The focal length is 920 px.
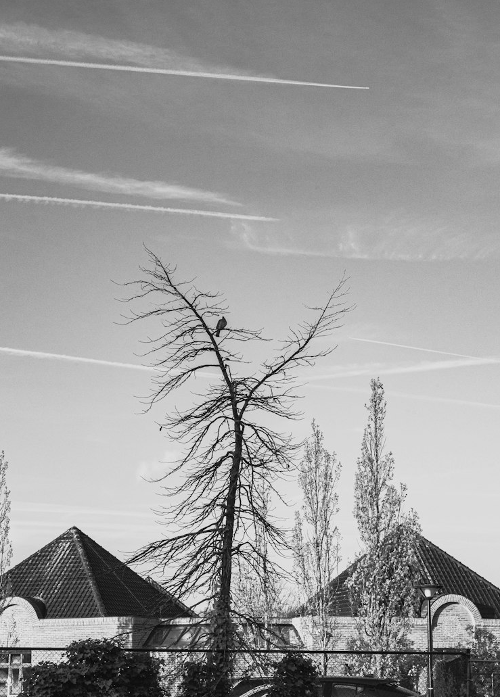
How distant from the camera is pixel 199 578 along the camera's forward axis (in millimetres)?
16531

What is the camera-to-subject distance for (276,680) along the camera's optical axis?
14588 millimetres

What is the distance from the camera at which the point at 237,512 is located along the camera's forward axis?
16804 mm

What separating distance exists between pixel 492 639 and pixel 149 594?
1547 cm

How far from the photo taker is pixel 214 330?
17.6 m

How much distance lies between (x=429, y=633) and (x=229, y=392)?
8445mm

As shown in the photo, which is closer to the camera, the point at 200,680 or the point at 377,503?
the point at 200,680

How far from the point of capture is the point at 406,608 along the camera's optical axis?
122 ft

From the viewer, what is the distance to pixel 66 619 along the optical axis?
4031cm

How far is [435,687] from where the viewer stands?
1684 cm

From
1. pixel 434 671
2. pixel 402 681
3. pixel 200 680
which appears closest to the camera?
pixel 200 680

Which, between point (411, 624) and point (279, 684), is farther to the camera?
point (411, 624)

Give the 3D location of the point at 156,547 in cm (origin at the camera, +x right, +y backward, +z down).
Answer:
(-168, -1655, 359)

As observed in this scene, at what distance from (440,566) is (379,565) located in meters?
7.61

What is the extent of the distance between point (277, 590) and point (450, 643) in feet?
80.7

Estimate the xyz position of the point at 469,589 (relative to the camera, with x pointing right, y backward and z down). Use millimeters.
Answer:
(10054, -42384, 11071)

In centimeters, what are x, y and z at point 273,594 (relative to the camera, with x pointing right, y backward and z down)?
(43, -1749, 468)

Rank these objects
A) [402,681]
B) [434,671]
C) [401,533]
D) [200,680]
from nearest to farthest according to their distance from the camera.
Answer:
[200,680]
[434,671]
[402,681]
[401,533]

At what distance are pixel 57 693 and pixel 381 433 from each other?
1103 inches

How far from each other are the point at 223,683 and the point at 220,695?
181 mm

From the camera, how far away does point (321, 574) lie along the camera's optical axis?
40091 mm

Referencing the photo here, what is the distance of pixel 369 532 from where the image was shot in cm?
3790
